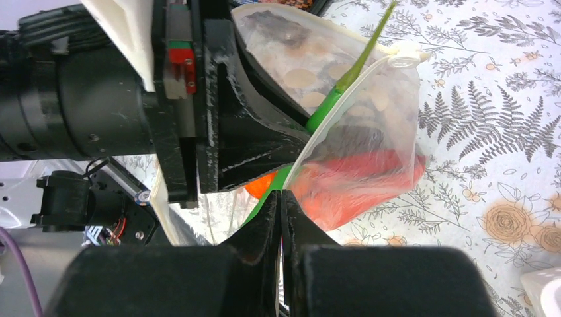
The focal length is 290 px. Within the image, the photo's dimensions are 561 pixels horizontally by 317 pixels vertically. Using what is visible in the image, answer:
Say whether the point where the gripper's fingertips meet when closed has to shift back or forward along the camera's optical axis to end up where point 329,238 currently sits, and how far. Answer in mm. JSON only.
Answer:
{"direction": "back", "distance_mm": 66}

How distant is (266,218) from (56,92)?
9.4 cm

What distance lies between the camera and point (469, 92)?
35.2 centimetres

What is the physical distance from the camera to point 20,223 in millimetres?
359

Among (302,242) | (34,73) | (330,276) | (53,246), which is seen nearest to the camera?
(330,276)

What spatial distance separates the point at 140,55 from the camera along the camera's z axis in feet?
0.28

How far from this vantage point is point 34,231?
0.60m

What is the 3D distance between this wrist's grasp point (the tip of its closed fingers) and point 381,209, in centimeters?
24.9

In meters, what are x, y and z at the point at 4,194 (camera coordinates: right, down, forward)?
(-0.339, 0.040, 0.345)

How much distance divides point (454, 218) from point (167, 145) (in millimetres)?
333

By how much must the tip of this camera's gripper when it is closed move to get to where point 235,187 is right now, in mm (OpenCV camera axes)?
(-29, -2, 29)

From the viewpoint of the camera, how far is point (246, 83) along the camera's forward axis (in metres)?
0.12

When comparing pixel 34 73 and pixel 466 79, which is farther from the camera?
pixel 466 79

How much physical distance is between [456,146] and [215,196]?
1.125 ft

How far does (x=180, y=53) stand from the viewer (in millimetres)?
95

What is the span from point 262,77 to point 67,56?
87 millimetres

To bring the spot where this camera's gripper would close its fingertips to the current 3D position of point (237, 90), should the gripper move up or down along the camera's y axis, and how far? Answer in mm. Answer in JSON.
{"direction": "up", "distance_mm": 47}

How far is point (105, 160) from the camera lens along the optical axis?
1.808ft

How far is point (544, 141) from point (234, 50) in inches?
14.64

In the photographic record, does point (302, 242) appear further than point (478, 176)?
No

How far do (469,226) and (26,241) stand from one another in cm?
81.9

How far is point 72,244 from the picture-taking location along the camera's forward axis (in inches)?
21.71

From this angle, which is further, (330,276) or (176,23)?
(176,23)

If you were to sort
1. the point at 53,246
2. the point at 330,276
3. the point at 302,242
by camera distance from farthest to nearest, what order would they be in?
1. the point at 53,246
2. the point at 302,242
3. the point at 330,276

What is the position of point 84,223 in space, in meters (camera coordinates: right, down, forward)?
(-0.303, 0.094, 0.431)

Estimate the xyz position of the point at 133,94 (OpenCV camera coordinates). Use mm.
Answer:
(-61, -27, 115)

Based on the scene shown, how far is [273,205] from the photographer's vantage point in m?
0.12
